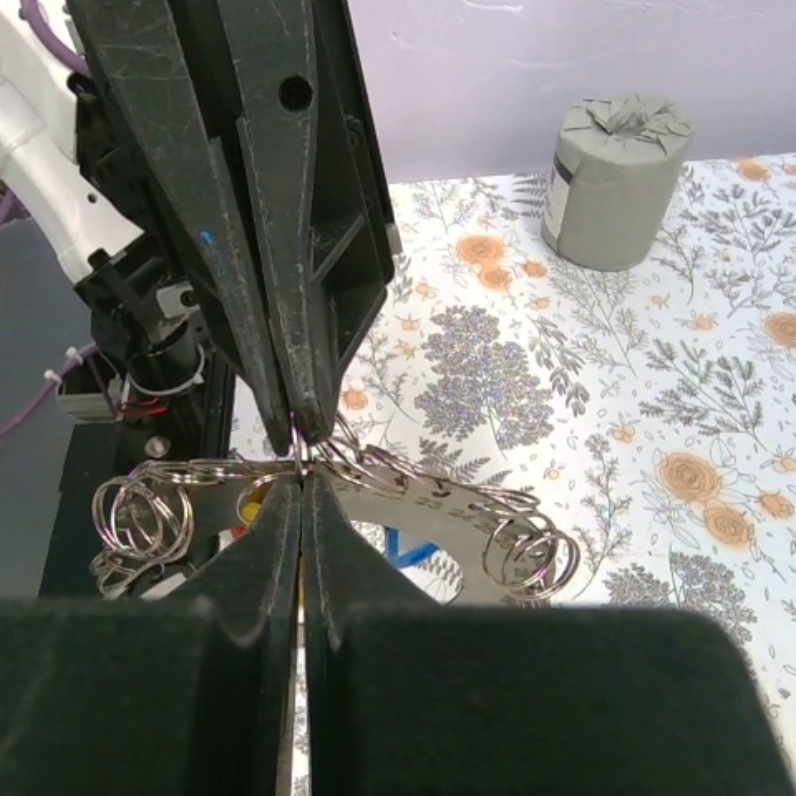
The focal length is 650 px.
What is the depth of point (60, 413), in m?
0.554
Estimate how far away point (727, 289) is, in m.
0.562
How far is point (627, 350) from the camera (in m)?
0.531
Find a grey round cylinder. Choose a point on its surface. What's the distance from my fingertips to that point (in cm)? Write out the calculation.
Where the fingertips would meet: at (303, 489), depth ≈ 14.9 cm
Grey round cylinder: at (624, 148), depth ≈ 51.5 cm
Forward = object depth − fingertip depth = 51.5 − 14.9 = 36.6 cm
Right of the fingertips ≈ 25.3 cm
Down from the fingertips ≈ -22.4 cm
Straight-line distance = √(forward² + right² + down²) = √(36.6² + 25.3² + (-22.4)²) = 49.8 cm
